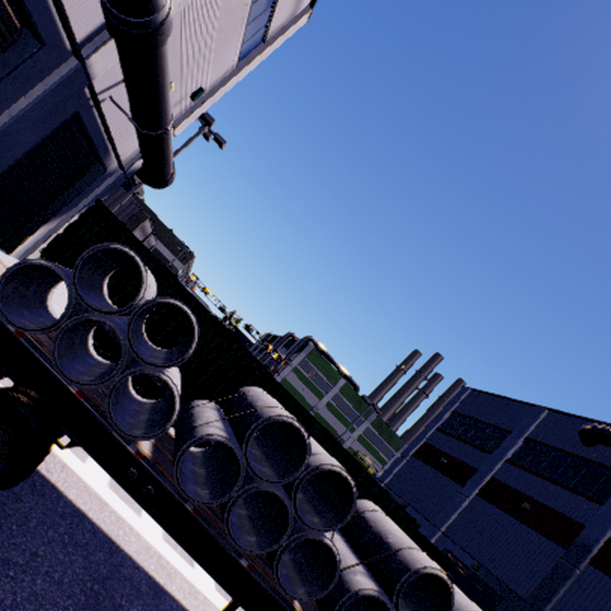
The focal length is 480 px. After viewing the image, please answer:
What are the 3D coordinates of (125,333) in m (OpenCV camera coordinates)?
(-2.19, 0.34, 5.60)

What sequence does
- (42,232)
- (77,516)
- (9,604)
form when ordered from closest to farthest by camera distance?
(9,604) → (77,516) → (42,232)

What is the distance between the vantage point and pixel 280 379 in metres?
78.9

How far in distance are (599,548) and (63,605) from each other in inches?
962

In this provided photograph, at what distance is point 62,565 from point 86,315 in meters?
2.96

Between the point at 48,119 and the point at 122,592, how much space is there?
996 cm

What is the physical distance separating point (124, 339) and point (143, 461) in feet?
4.93

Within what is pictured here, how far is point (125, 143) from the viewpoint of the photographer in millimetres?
15660

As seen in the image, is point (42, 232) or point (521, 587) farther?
point (521, 587)

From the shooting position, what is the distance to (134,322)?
18.6 feet

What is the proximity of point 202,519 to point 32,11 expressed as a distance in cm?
843

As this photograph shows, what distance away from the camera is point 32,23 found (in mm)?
7753

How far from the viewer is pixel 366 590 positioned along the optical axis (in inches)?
247

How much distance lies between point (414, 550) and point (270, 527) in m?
2.12

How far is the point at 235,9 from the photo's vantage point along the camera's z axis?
1407 cm

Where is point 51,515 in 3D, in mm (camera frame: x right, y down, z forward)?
(-3362, 2770, 6038)

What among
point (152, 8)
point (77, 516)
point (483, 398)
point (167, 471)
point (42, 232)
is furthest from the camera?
point (483, 398)

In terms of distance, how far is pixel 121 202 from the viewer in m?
21.2

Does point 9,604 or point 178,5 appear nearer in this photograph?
point 9,604

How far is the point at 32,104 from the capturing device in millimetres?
9308

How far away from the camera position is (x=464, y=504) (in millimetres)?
29852

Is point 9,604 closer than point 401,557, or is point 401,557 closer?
point 9,604

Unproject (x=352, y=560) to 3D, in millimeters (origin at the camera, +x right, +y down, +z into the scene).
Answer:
(630, 3640, 6974)
